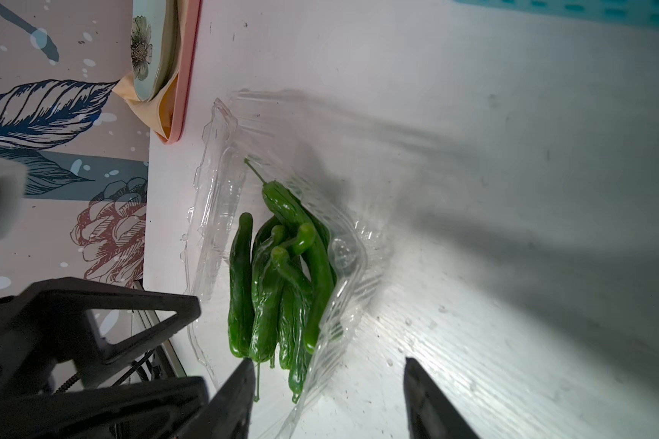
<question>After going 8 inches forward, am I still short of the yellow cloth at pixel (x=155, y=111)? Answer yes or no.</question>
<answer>Yes.</answer>
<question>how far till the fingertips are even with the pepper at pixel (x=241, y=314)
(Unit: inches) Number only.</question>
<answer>2.3</answer>
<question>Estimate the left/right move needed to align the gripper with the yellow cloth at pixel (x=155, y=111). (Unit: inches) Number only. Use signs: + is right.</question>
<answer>-9.7</answer>
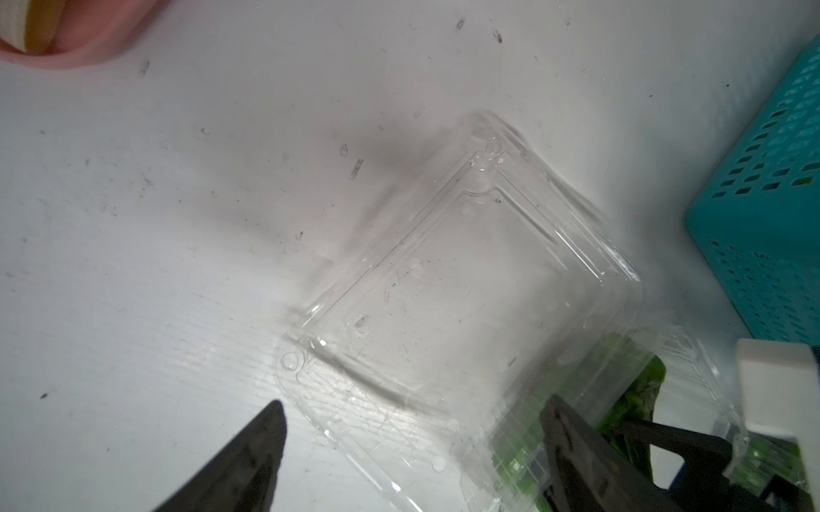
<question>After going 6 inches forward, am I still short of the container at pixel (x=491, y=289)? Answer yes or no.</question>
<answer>No.</answer>
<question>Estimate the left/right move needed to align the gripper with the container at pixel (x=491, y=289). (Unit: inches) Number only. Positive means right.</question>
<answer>2.1</answer>
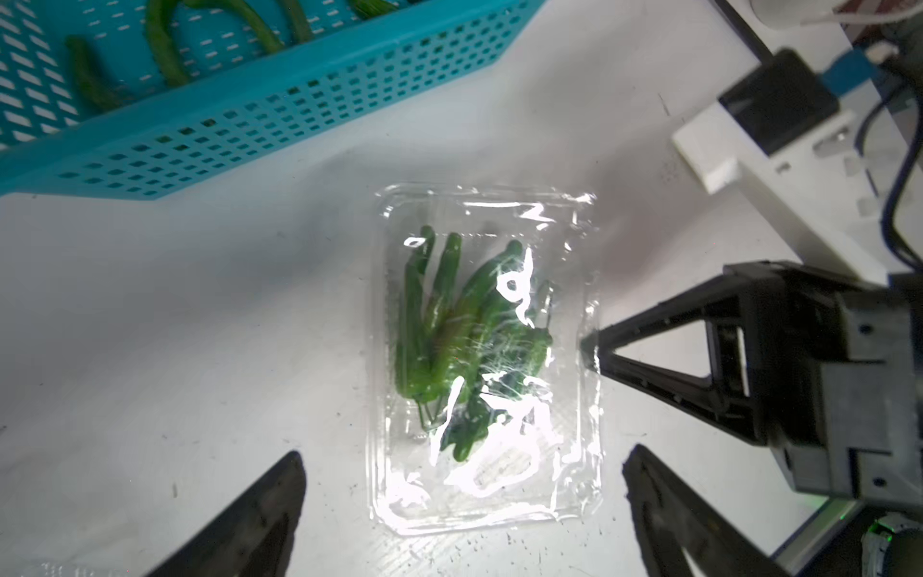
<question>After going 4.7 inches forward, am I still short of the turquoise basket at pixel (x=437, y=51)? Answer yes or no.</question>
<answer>Yes.</answer>
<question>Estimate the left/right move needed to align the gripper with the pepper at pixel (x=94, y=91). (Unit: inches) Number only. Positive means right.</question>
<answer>-8.9</answer>
